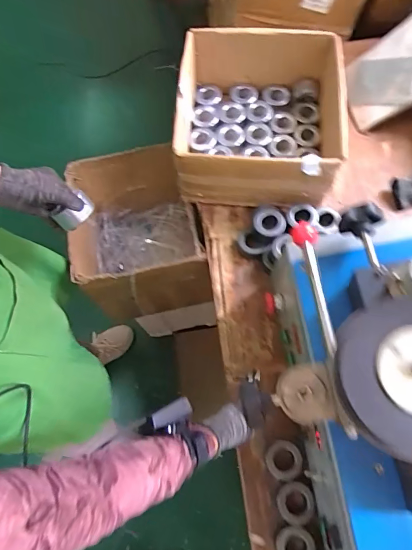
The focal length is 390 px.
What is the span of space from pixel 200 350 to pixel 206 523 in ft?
1.793

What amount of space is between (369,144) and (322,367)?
2.228 feet

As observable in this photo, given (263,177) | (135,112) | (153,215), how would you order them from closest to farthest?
1. (263,177)
2. (153,215)
3. (135,112)

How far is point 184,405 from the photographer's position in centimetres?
54.9

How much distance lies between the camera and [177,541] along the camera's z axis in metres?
1.215

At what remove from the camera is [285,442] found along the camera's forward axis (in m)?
0.660

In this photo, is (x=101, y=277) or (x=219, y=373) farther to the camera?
(x=219, y=373)

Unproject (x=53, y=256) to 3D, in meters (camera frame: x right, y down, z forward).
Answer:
(-0.320, -0.039, 0.823)

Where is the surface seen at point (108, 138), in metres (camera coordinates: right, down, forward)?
(-0.531, -0.744, 2.126)

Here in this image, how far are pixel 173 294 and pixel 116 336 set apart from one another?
45.4 centimetres

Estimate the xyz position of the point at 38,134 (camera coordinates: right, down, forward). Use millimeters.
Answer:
(-957, -802, 2236)

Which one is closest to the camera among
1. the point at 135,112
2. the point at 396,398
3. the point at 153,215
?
the point at 396,398

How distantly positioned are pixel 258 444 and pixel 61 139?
2083 mm

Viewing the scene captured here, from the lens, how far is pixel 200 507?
4.319 feet

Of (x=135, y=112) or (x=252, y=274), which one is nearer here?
(x=252, y=274)

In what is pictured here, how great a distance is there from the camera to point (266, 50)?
0.831 metres

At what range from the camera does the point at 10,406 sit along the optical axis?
55.0 cm

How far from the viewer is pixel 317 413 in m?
0.433

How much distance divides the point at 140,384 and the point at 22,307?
0.865 meters

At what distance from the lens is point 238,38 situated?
0.821m

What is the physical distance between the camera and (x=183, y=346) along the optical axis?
1377 mm

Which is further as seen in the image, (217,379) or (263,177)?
(217,379)

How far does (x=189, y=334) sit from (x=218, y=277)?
611mm
